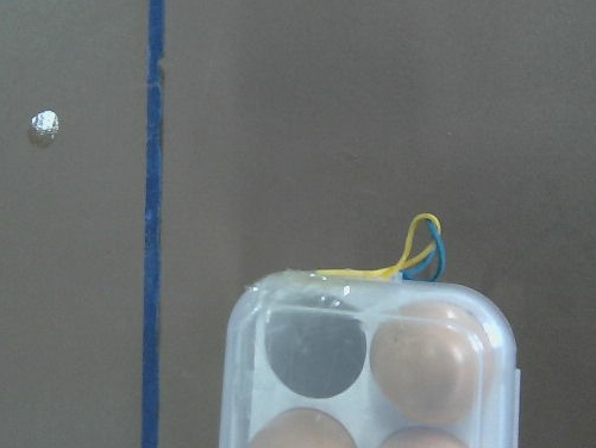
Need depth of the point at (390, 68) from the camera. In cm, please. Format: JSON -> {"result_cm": 25.3}
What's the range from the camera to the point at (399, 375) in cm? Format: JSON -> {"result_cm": 18.2}
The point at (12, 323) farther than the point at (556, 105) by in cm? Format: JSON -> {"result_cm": 9.5}
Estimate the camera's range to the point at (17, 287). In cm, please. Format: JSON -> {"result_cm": 32.3}
